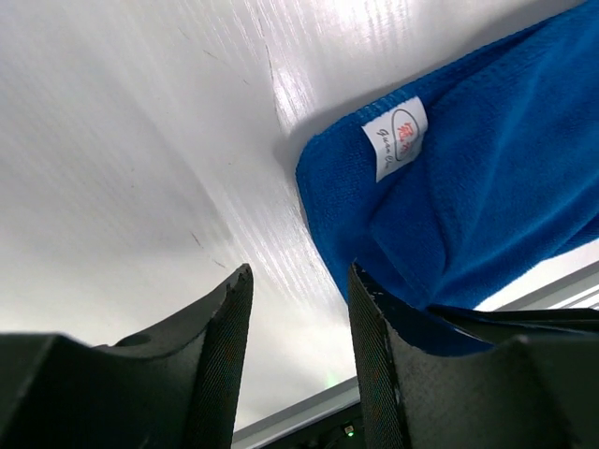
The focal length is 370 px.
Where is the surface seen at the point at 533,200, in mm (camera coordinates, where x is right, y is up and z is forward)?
(111, 10, 184)

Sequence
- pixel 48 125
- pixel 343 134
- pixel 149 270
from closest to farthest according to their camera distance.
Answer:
pixel 48 125 < pixel 343 134 < pixel 149 270

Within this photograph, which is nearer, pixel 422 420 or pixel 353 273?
pixel 422 420

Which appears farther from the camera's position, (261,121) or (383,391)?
(261,121)

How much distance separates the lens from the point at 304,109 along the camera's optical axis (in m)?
0.14

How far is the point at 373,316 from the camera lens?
0.10 m

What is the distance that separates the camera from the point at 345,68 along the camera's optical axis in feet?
0.44

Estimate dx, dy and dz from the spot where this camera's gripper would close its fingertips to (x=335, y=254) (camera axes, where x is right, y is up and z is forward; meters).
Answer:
(0.016, 0.002, 0.035)

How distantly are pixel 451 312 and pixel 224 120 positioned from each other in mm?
136

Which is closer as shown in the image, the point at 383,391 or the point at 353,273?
the point at 383,391

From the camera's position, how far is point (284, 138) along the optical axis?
144 millimetres

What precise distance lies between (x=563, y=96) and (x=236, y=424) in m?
0.30

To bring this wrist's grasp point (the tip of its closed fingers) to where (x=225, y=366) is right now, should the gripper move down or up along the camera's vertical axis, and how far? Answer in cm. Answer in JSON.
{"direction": "down", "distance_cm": 2.1}

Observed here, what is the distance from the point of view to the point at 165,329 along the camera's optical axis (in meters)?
0.09

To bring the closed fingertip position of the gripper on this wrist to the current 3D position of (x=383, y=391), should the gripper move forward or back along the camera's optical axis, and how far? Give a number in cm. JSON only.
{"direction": "back", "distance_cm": 6.2}

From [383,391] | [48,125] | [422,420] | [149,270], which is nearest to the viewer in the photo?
[422,420]

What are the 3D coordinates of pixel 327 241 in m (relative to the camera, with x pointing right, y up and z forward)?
(0.010, -0.009, 0.177)

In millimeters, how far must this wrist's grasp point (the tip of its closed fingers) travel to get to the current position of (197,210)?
49

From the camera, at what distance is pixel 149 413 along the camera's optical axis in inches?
2.36

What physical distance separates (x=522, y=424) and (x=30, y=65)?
0.453 ft

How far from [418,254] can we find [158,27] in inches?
5.07

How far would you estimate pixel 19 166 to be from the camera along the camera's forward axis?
0.12m

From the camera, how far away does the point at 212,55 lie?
11.8 cm

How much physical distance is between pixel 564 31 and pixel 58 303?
0.23 metres

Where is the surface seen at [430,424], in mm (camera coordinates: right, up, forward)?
(21, -35, 64)

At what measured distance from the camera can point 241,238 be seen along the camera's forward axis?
171mm
